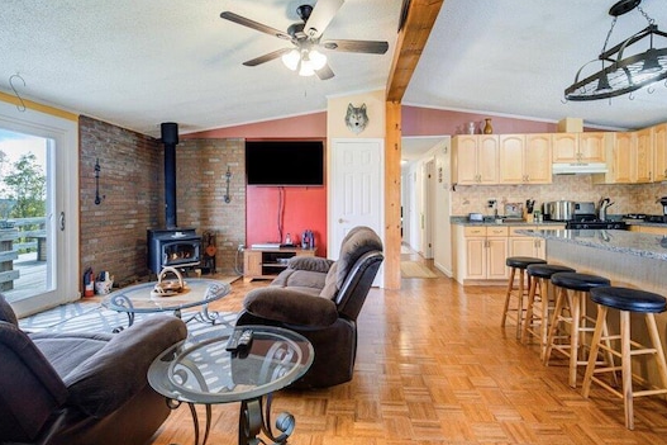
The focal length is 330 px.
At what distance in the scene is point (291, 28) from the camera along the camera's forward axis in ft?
7.33

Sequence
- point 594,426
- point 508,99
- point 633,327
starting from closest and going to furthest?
1. point 594,426
2. point 633,327
3. point 508,99

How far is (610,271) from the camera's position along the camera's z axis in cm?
233

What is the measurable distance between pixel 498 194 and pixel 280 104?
356 centimetres

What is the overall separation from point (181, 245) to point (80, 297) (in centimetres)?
129

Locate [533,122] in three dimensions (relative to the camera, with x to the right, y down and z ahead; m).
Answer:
(3.10, -1.56, 5.00)

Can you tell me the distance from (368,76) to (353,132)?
0.79m

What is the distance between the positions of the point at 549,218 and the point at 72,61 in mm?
5955

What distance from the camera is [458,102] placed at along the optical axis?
185 inches

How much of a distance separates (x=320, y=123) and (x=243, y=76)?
1900mm

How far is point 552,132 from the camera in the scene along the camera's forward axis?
4.93m

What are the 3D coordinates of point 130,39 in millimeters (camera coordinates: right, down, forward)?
(-1580, -1430, 2541)

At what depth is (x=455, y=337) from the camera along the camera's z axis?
288cm

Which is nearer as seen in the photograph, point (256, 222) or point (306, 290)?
point (306, 290)

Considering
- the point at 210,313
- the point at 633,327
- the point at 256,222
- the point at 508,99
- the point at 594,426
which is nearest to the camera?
the point at 594,426

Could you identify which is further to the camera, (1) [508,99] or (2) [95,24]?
(1) [508,99]

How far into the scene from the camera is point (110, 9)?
215cm

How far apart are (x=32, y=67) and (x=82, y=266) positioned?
2351 millimetres

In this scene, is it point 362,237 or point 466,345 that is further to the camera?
point 466,345

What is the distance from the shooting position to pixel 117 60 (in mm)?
2843

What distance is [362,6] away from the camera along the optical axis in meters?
2.47

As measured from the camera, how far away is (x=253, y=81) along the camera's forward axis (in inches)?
147

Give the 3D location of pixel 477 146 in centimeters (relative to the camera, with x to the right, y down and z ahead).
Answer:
(210, -111, 473)
